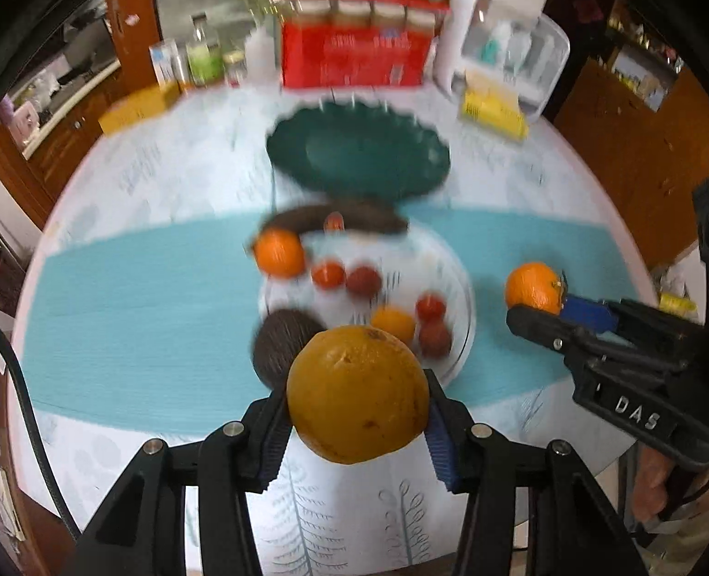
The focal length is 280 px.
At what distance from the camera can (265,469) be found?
0.200 feet

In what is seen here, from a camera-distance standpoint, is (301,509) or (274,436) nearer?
(274,436)

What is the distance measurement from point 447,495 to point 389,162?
14.71 inches

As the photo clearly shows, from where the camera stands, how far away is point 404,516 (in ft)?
0.559

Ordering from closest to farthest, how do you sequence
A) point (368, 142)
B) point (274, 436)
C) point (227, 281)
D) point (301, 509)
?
point (274, 436) → point (301, 509) → point (227, 281) → point (368, 142)

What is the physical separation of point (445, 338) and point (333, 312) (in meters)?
0.098

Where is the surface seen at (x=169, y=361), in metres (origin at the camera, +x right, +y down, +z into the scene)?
(-0.166, 0.063, 0.208)

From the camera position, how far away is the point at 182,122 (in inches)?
15.10

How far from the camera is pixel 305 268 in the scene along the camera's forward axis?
263 millimetres

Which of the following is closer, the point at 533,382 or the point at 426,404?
the point at 426,404

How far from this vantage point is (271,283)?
253 millimetres

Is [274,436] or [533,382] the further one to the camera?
[533,382]

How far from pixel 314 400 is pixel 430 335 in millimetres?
155

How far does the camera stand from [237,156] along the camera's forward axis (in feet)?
1.097

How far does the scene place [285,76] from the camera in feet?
1.368

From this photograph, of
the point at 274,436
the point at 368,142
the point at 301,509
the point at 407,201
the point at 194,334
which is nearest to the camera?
the point at 274,436

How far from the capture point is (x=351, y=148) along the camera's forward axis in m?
0.346

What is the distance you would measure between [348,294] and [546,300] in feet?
0.544

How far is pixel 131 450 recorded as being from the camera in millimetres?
163

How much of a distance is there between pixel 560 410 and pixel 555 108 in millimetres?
2636

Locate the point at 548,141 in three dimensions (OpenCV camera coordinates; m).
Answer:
(0.459, -0.358, 0.489)

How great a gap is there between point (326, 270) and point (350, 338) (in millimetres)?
150

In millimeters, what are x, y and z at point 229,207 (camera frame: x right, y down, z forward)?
(-142, -94, 291)
